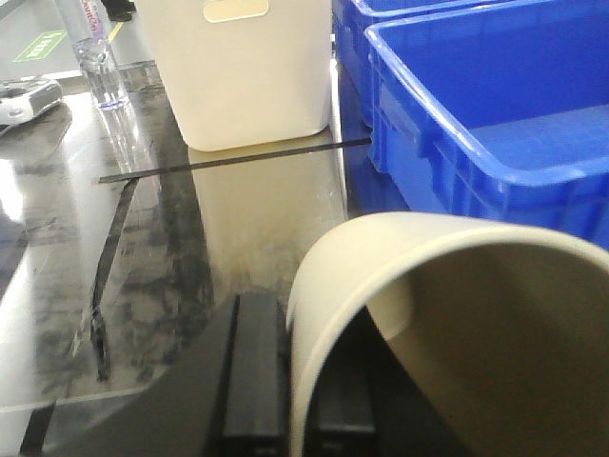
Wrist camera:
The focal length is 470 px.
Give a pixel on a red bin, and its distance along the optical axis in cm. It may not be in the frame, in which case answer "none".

none

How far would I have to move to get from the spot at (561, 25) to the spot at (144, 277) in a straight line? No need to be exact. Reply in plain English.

Somewhere around 56 cm.

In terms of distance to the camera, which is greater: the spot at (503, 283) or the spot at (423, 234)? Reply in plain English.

That would be the spot at (503, 283).

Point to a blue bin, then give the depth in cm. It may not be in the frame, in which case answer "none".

(447, 151), 37 cm

